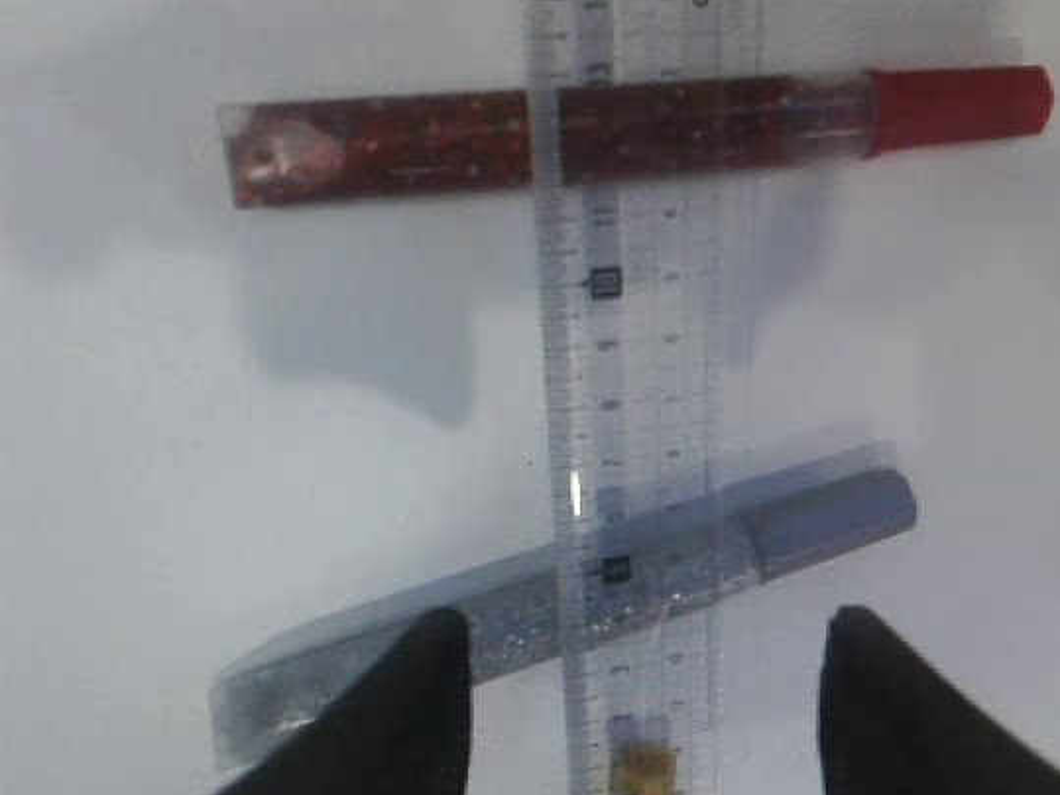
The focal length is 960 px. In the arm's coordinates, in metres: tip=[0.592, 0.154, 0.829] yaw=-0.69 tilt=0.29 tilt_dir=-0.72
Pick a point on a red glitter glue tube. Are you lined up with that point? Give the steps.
Red glitter glue tube: at (343, 148)
Where the gripper would land: (549, 481)
Error right in the image ≈ -0.030 m
Error up in the image ≈ 0.058 m
Image right, in the arm's axes = (cos(yaw), sin(yaw)) = (cos(-0.69), sin(-0.69)) = (0.771, -0.637)
Image up, in the arm's axes = (-sin(yaw), cos(yaw)) = (0.637, 0.771)
Move = error right × image right + error up × image up = -0.030 × (0.771, -0.637) + 0.058 × (0.637, 0.771) = (0.014, 0.064) m
Goal = tip + move = (0.592, 0.154) + (0.014, 0.064) = (0.606, 0.218) m
Length of the move = √(0.014² + 0.064²) = 0.066 m
Lined up (within 0.02 m)? 0.066 ≥ 0.02, so no
